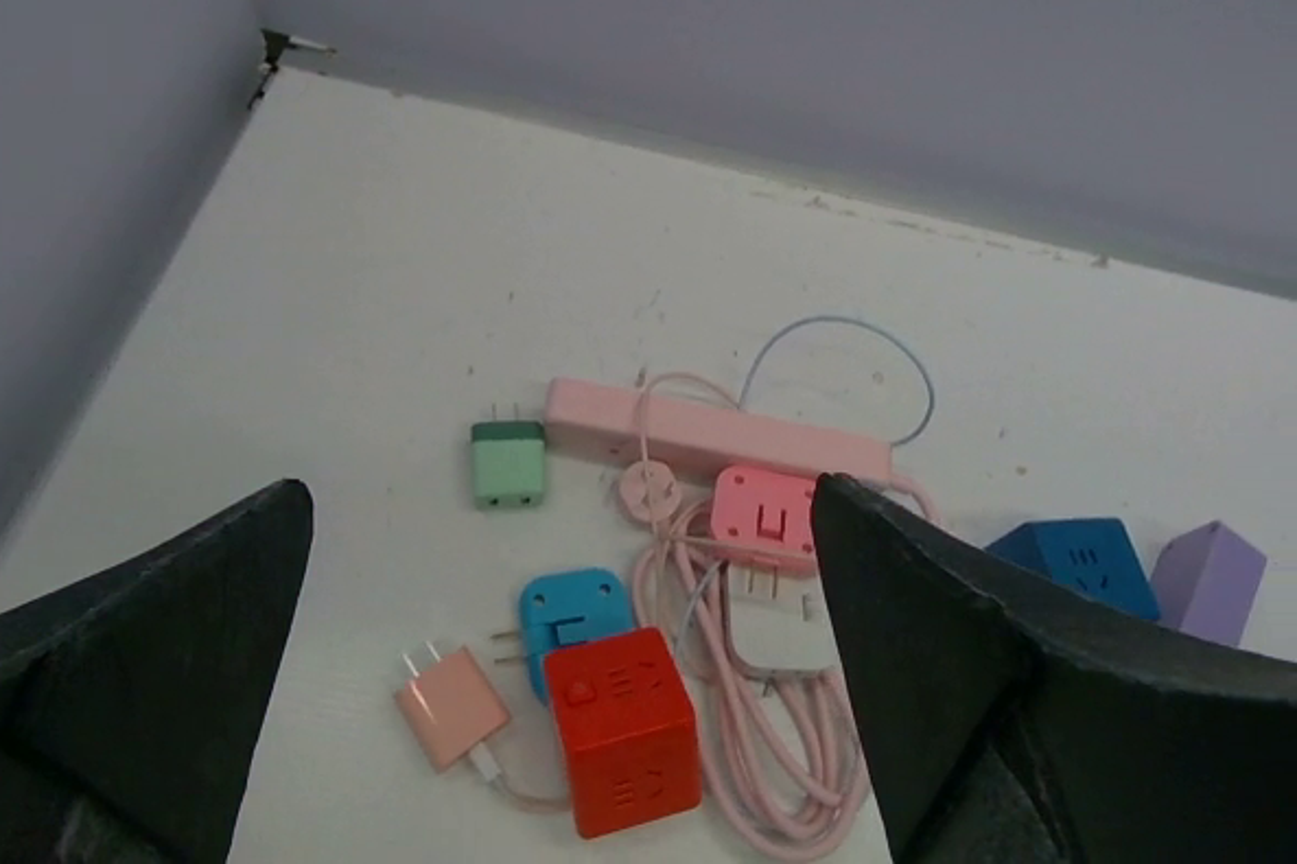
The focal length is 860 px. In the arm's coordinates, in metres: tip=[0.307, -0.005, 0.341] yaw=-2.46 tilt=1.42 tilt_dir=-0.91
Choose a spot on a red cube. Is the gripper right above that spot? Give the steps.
Red cube: pixel (624, 711)
Where the gripper would land: (495, 752)
Offset right in the picture: about 0.053 m
Offset up in the picture: about 0.008 m
Picture right, in the arm's axes = (cos(yaw), sin(yaw)) = (cos(-2.46), sin(-2.46)) = (-0.777, -0.630)
Picture up, in the arm's axes = (-sin(yaw), cos(yaw)) = (0.630, -0.777)
Move = offset right * picture right + offset up * picture up = 0.053 * (-0.777, -0.630) + 0.008 * (0.630, -0.777) = (-0.036, -0.040) m
New position = tip + move = (0.307, -0.005) + (-0.036, -0.040) = (0.271, -0.045) m
Length of the move = sqrt((-0.036)^2 + (-0.040)^2) = 0.054 m
Lined up (within 0.02 m)? 0.054 >= 0.02, so no
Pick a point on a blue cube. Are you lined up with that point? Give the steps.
Blue cube: pixel (1085, 556)
Where the gripper would land: (495, 752)
Offset right in the picture: about 0.311 m
Offset up in the picture: about 0.091 m
Picture right, in the arm's axes = (cos(yaw), sin(yaw)) = (cos(-2.46), sin(-2.46)) = (-0.777, -0.630)
Picture up, in the arm's axes = (-sin(yaw), cos(yaw)) = (0.630, -0.777)
Move = offset right * picture right + offset up * picture up = 0.311 * (-0.777, -0.630) + 0.091 * (0.630, -0.777) = (-0.184, -0.267) m
New position = tip + move = (0.307, -0.005) + (-0.184, -0.267) = (0.123, -0.272) m
Length of the move = sqrt((-0.184)^2 + (-0.267)^2) = 0.324 m
Lined up (within 0.02 m)? 0.324 >= 0.02, so no
